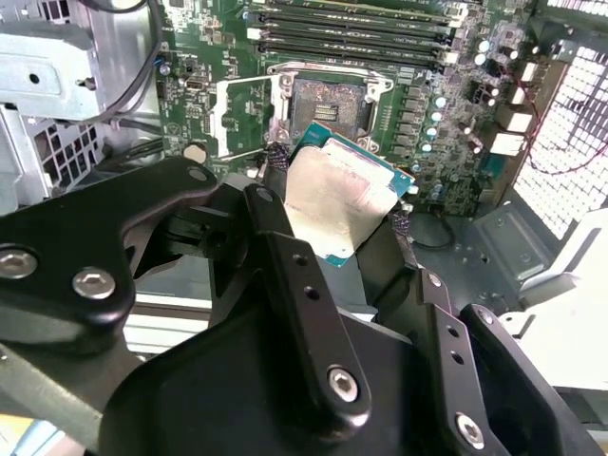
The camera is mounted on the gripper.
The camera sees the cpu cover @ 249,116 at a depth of 32cm.
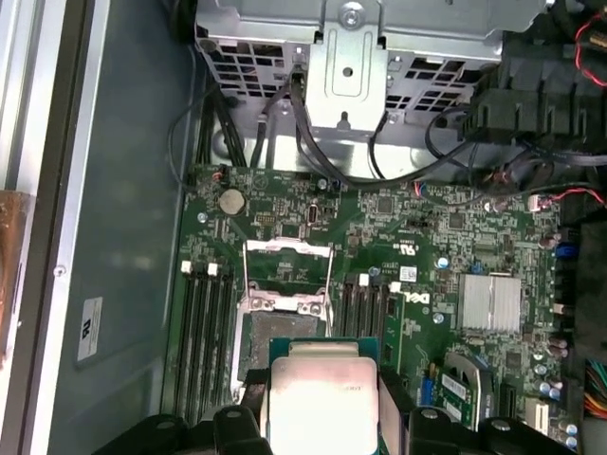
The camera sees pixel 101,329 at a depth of 20cm.
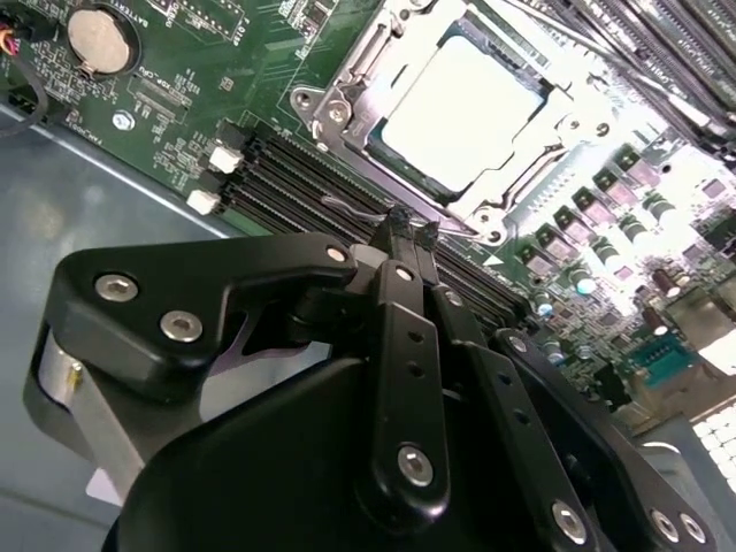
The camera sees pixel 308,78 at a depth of 16cm.
